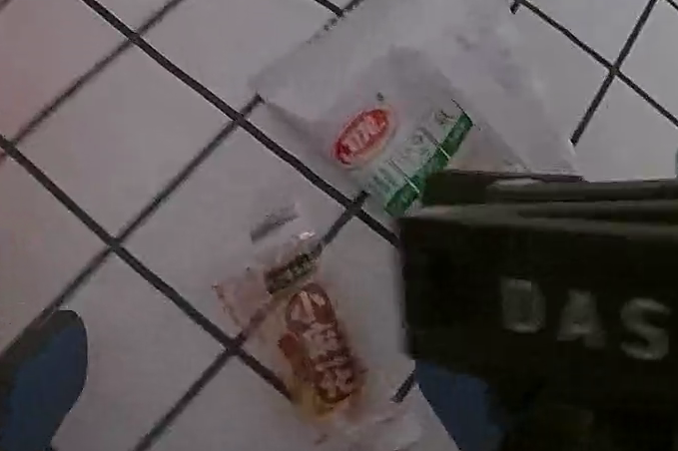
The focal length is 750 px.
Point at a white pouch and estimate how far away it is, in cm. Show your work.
Pixel: (417, 83)
Edge pixels: (317, 152), (518, 52)
Span in the image = sqrt((518 - 317)**2 + (152 - 52)**2) = 225 px
Real span ~ 5.6 cm
Distance from the camera = focal length * real span / span in the image = 750 * 5.6 / 225 = 18.7 cm
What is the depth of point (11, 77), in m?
0.194
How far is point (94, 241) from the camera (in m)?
0.176
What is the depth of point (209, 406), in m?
0.162
